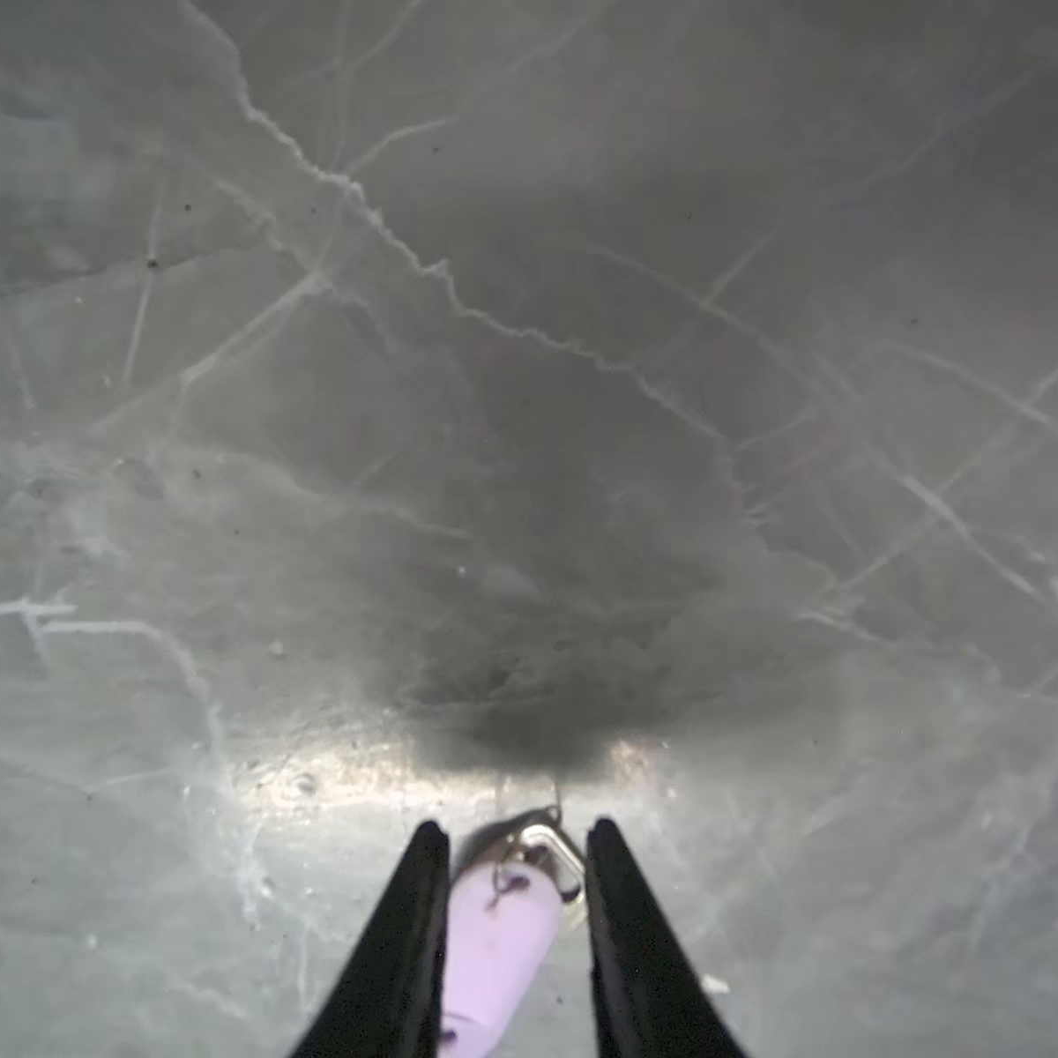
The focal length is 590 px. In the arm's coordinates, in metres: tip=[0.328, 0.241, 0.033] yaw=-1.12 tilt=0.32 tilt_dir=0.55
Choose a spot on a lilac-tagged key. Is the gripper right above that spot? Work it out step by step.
Lilac-tagged key: pixel (498, 953)
Where the gripper would land: (510, 774)
Error right in the picture: about -0.003 m
Error up in the picture: about -0.033 m
Picture right, in the arm's axes = (cos(yaw), sin(yaw)) = (cos(-1.12), sin(-1.12)) = (0.436, -0.900)
Picture up, in the arm's axes = (-sin(yaw), cos(yaw)) = (0.900, 0.436)
Move = error right * picture right + error up * picture up = -0.003 * (0.436, -0.900) + (-0.033) * (0.900, 0.436) = (-0.031, -0.012) m
Goal = tip + move = (0.328, 0.241) + (-0.031, -0.012) = (0.297, 0.229) m
Distance to move = sqrt((-0.031)^2 + (-0.012)^2) = 0.033 m
Lined up (within 0.02 m)? 0.033 >= 0.02, so no
